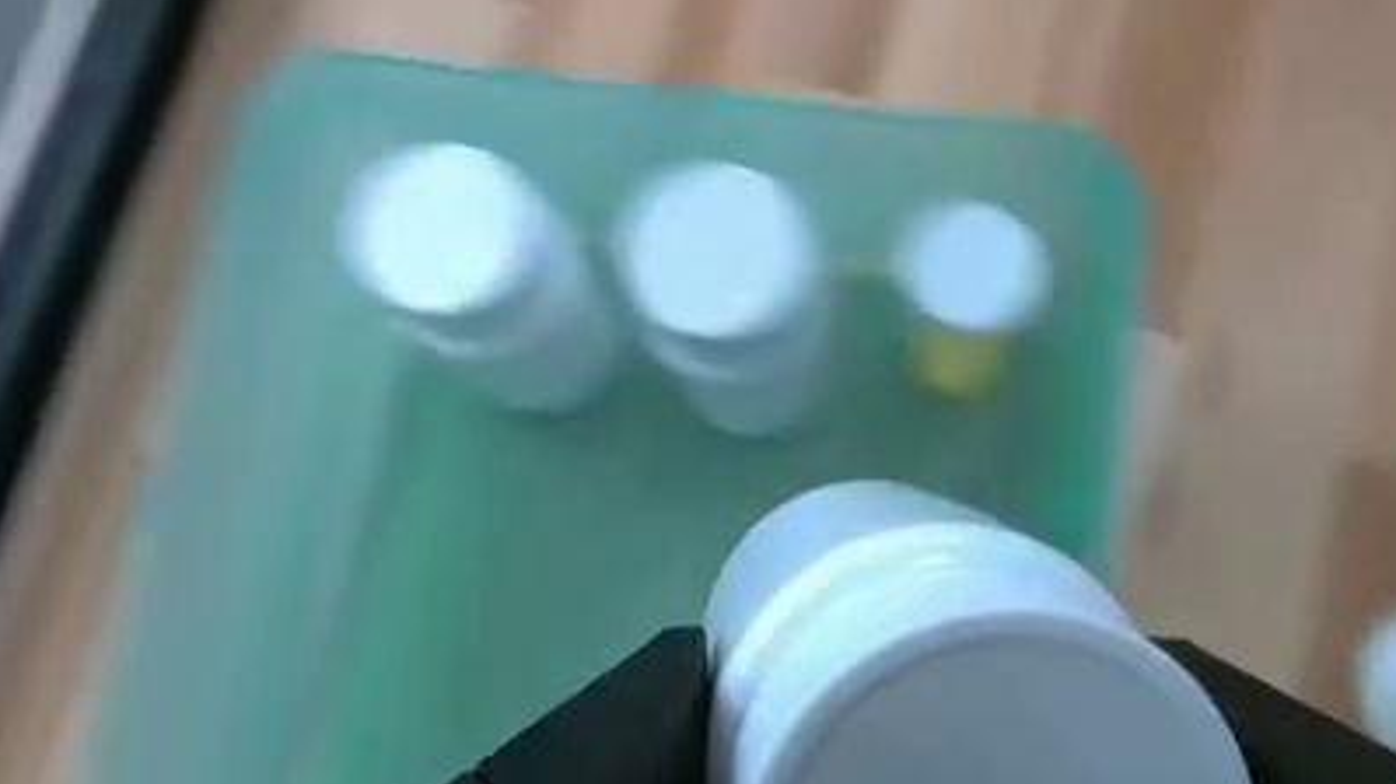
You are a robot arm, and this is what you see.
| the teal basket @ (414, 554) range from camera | 28.4 centimeters. |
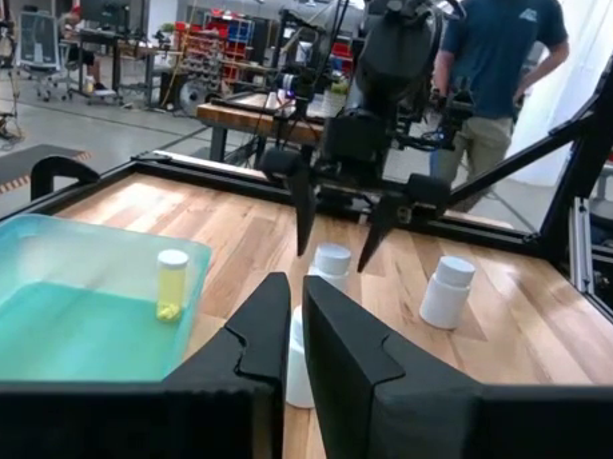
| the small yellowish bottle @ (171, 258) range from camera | 38.2 centimeters. |
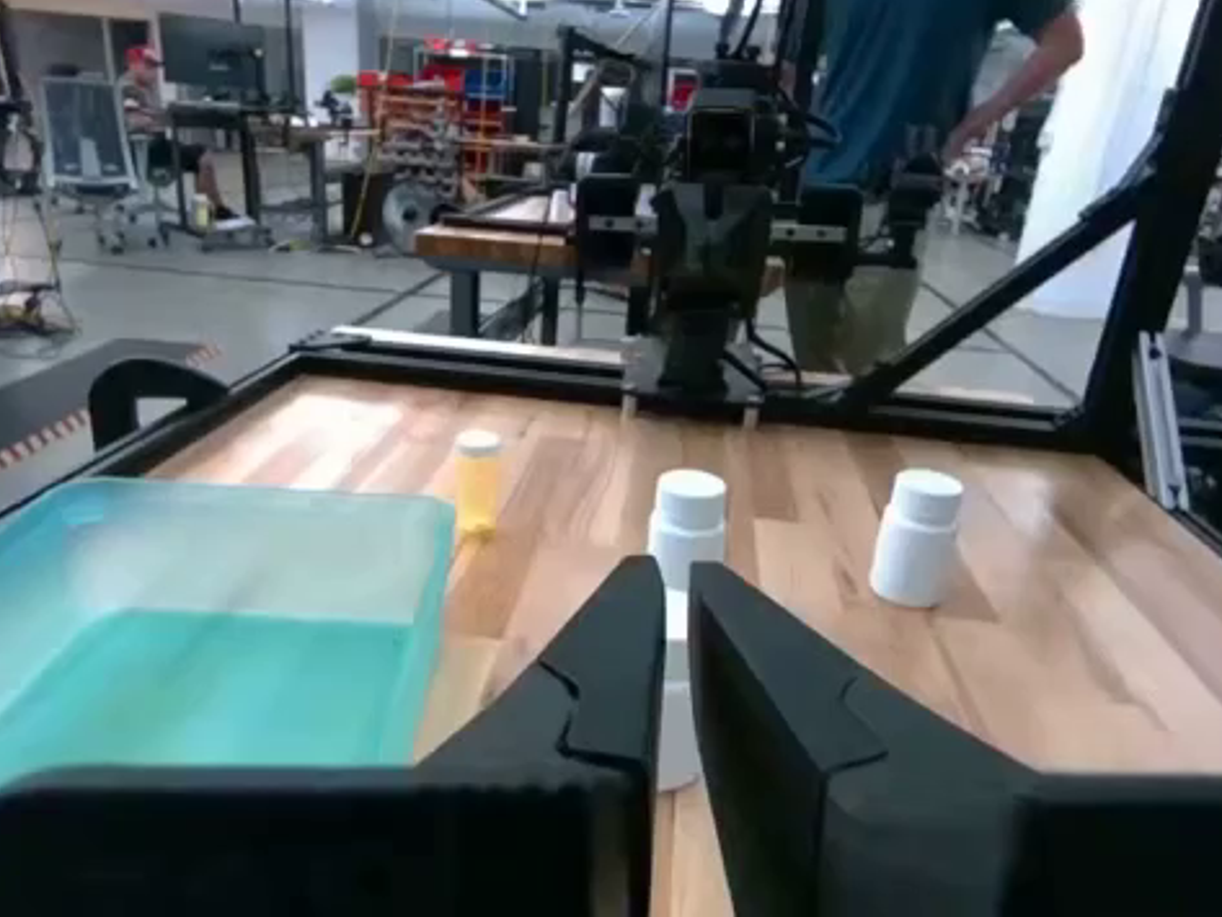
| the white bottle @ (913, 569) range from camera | 47.0 centimeters. |
